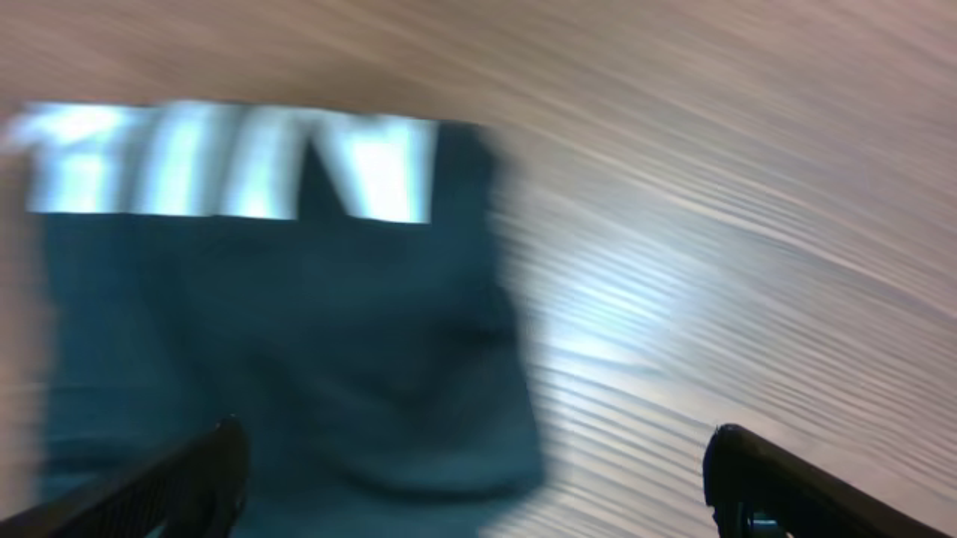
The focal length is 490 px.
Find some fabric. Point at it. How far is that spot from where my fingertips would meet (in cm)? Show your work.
Where the fingertips would meet: at (475, 442), depth ≈ 9.5 cm
Fabric: at (271, 247), depth ≈ 23.0 cm
Forward = object depth - fingertip depth = 23.0 - 9.5 = 13.5 cm
Right of the fingertips ≈ -9.8 cm
Down from the fingertips ≈ -4.5 cm
Distance = sqrt(forward^2 + right^2 + down^2) = sqrt(13.5^2 + (-9.8)^2 + (-4.5)^2) = 17.3 cm
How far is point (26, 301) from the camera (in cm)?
22.4
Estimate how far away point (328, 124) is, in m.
0.23
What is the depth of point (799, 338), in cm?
24.9
